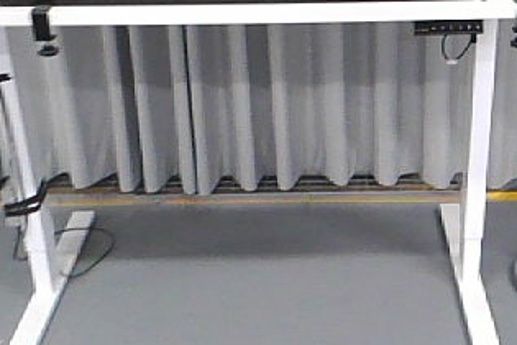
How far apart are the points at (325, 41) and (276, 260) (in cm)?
61.7
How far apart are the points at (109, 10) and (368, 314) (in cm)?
94.9
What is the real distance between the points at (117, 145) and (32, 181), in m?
0.518
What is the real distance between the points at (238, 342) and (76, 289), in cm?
47.6
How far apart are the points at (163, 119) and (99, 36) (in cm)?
29.7
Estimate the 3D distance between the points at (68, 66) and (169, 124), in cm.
32.8
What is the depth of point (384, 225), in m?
2.368
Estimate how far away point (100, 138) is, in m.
2.421
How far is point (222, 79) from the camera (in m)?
2.345
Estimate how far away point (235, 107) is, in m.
2.352
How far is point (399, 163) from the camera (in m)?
2.462
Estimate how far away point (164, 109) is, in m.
2.336
